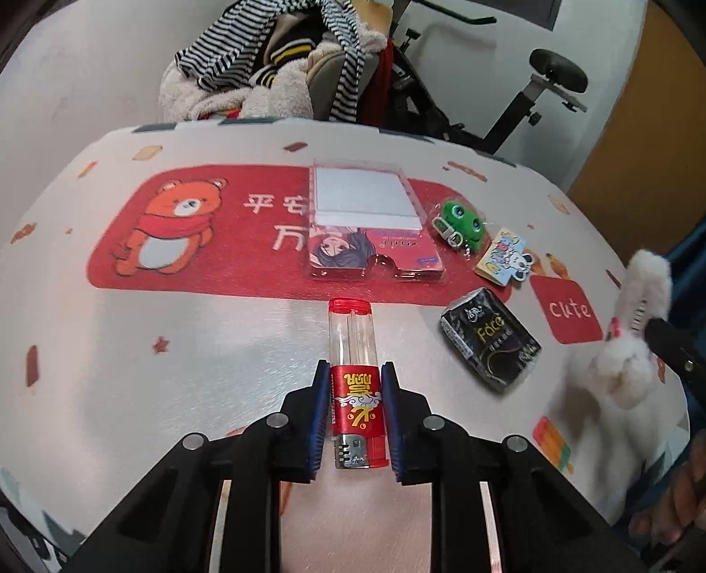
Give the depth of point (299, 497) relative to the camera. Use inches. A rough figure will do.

Roughly 4 in.

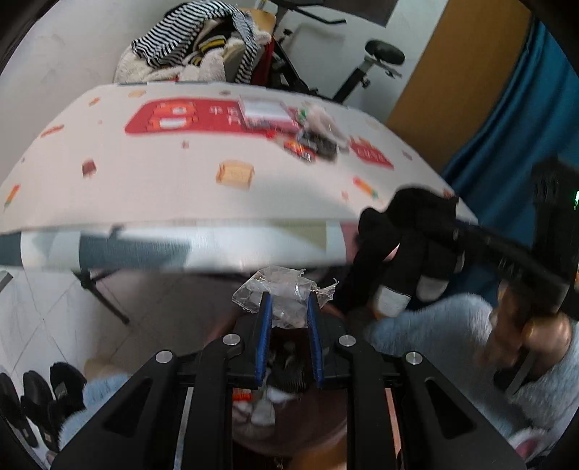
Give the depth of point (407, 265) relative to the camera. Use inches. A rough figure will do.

Roughly 6 in.

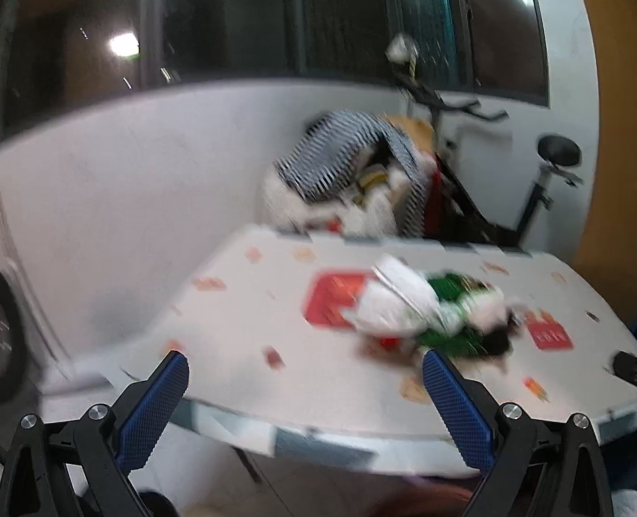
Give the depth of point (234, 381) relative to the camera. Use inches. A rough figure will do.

Roughly 14 in.

